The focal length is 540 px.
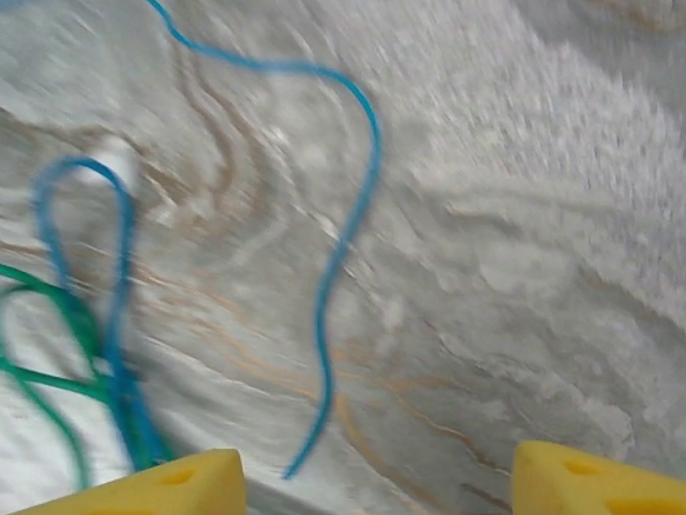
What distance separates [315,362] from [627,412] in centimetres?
8.1

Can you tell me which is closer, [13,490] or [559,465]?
[559,465]

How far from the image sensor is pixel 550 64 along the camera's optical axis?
0.150 m

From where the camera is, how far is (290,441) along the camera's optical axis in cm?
14.6

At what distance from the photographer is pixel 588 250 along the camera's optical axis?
0.138 metres

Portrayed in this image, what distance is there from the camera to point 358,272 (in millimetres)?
152

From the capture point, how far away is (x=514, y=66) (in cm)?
15.3

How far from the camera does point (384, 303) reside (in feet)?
0.486

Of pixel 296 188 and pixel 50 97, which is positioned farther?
pixel 50 97

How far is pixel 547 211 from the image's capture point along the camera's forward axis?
142 mm

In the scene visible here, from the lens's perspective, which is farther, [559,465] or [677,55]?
[677,55]

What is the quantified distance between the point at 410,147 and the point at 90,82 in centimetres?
11.3

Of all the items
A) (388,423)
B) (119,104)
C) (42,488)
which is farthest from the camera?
(119,104)

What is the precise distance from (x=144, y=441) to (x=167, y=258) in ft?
0.174

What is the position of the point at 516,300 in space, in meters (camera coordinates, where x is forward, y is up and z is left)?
(0.140, -0.011, -0.046)

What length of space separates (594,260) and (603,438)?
4.5cm

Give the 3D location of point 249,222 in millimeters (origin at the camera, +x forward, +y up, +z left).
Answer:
(163, 10, 28)

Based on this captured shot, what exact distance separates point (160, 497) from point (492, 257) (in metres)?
0.101

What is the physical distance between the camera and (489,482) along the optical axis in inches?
5.21

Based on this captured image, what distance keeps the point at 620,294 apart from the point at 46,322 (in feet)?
0.554

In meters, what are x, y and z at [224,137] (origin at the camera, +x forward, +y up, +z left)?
(0.171, 0.037, 0.037)

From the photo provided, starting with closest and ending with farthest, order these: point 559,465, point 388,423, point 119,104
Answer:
point 559,465
point 388,423
point 119,104

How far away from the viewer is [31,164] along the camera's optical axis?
18.6cm
